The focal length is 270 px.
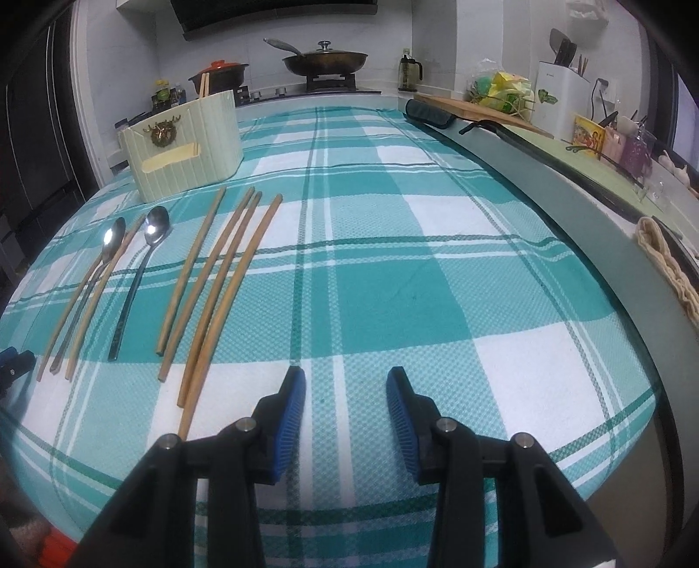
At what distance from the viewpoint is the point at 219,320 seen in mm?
150

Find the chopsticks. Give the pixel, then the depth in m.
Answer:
[218, 279], 0.171 m

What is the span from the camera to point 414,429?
0.236 ft

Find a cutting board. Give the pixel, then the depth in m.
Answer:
[472,109], 0.348 m

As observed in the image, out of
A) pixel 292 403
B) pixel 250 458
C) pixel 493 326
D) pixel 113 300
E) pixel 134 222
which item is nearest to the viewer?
pixel 250 458

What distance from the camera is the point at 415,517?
0.078m

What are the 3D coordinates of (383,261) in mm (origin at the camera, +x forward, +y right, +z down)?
(183, 27, -28)

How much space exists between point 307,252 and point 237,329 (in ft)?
0.254

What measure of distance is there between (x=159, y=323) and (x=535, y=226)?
343 millimetres

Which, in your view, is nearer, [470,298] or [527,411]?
[527,411]

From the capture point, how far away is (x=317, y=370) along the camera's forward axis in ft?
0.422

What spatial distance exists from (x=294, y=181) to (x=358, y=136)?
0.228m

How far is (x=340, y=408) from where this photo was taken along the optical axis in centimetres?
11.4

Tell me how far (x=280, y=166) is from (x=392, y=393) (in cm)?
32.9

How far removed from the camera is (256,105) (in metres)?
0.596

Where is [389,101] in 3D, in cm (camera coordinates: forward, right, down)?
(62.3, 13.1, -59.4)

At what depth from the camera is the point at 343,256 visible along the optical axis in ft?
0.617

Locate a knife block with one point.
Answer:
(564, 87)

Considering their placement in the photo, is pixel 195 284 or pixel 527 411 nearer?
pixel 527 411

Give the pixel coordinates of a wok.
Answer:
(325, 58)

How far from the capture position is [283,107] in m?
0.614
